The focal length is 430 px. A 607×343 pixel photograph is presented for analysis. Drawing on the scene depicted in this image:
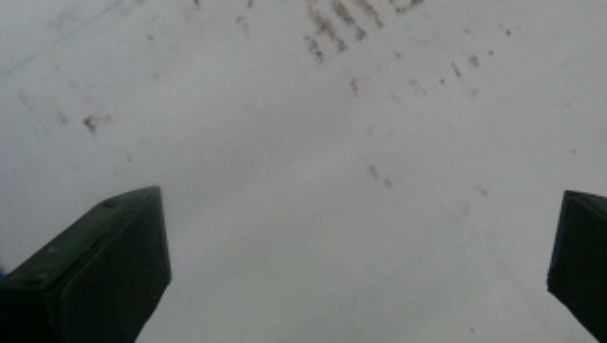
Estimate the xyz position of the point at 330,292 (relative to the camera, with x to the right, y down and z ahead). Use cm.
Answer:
(1.5, 6.6, 23.3)

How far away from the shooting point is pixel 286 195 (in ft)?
0.737

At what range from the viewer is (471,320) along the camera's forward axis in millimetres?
239

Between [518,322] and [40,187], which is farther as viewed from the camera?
[518,322]

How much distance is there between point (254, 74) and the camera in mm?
215

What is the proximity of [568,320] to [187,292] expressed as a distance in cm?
21.6

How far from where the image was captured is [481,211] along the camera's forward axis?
0.230m

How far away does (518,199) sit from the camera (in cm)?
23.0

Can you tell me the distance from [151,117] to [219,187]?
0.048 m

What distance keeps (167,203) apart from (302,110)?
0.084 m

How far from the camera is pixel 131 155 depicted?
8.60 inches

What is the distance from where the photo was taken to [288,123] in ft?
0.720

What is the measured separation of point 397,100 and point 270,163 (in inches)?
2.86

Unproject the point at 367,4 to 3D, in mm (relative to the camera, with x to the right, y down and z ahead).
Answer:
(32, -82, 213)

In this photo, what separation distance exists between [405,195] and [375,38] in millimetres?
82

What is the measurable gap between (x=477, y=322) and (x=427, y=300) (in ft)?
0.107

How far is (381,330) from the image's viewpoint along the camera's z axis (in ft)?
0.778

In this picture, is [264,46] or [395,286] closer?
[264,46]

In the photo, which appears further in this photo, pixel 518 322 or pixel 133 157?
pixel 518 322

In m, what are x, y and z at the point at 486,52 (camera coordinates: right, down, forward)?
(0.094, -0.061, 0.219)

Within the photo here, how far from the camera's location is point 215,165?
0.221 meters
